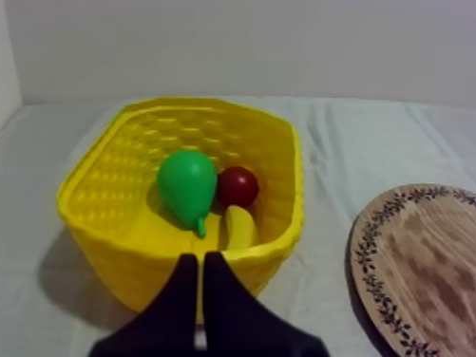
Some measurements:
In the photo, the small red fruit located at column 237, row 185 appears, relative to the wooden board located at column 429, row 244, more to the left.
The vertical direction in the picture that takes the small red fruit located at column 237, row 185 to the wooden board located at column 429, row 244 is down.
